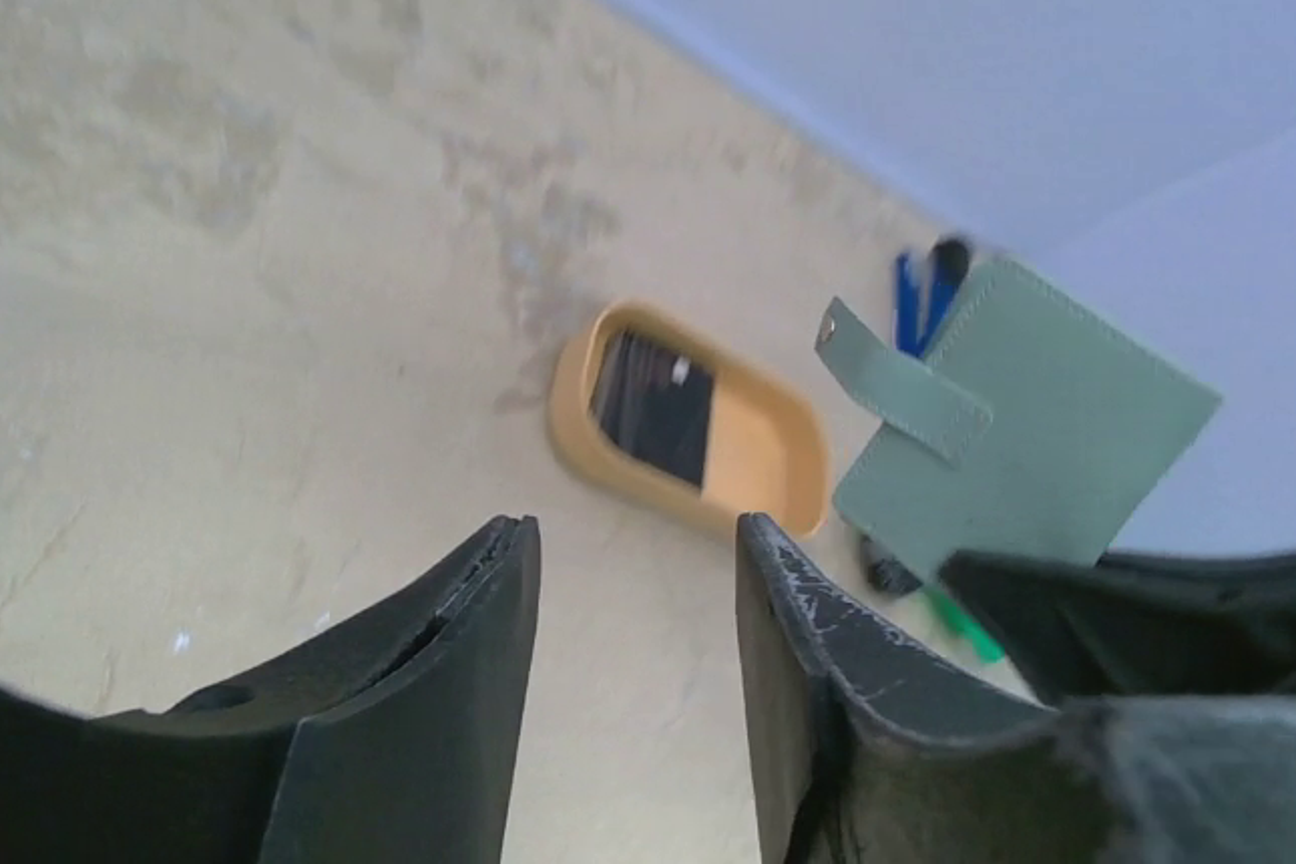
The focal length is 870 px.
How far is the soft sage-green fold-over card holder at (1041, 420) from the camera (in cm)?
26.7
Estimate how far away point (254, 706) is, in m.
0.07
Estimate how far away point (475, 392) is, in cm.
45.7
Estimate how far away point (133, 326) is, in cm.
36.1
